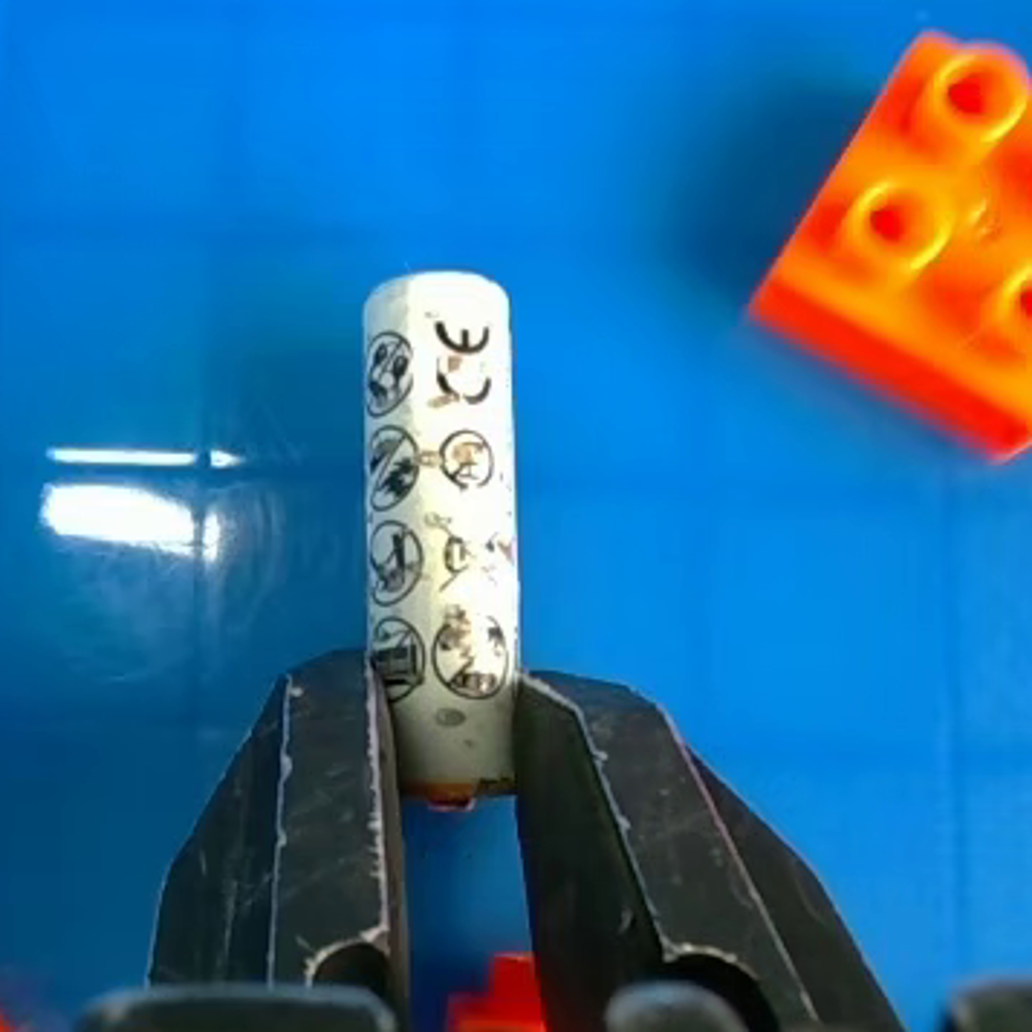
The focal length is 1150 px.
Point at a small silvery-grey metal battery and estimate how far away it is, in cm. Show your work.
Location: (437, 533)
Edge pixels: (436, 273), (447, 799)
Size in pixels = sqrt((447 - 436)^2 + (799 - 273)^2) = 526 px
True size: about 5.2 cm
Depth = focal length * true size / size in pixels = 1150 * 5.2 / 526 = 11.4 cm
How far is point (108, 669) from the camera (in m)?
0.112
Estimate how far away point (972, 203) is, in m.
0.111
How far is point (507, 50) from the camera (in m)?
0.126
